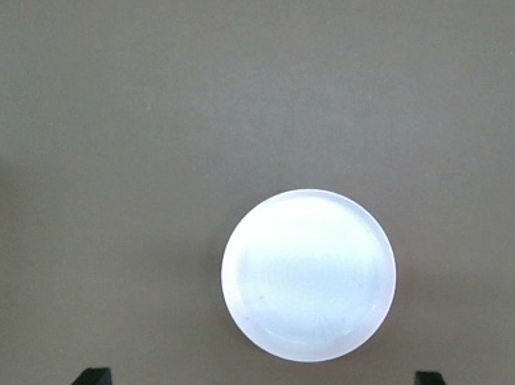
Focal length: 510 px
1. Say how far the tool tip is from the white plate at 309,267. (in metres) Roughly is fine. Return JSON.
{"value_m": 0.39}
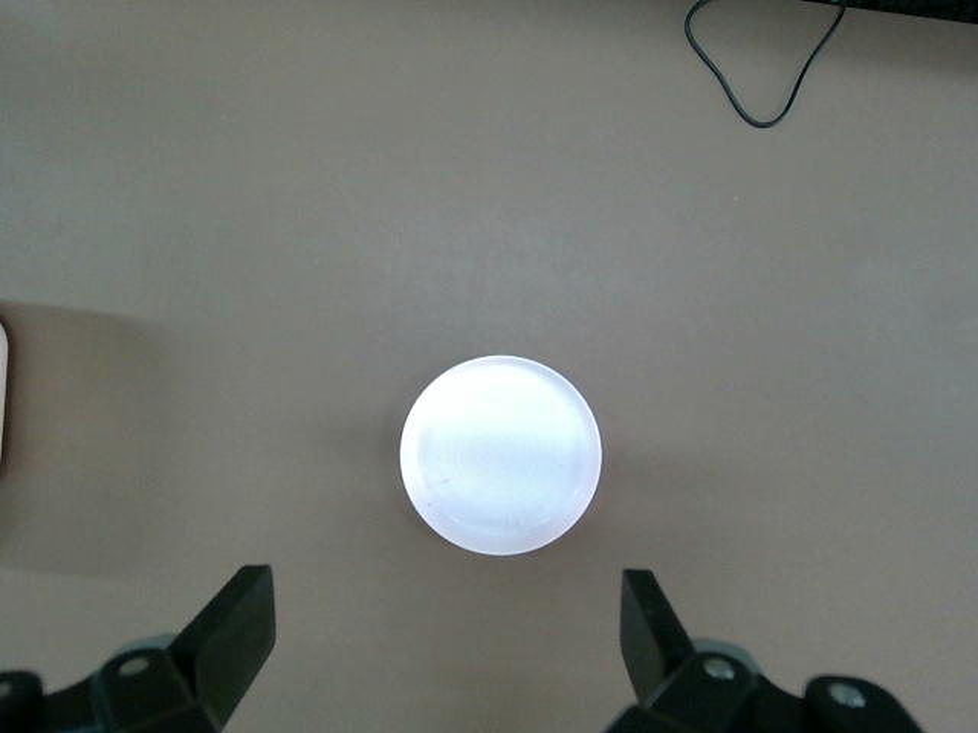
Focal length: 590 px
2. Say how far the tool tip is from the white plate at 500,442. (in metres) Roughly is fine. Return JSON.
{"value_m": 0.39}
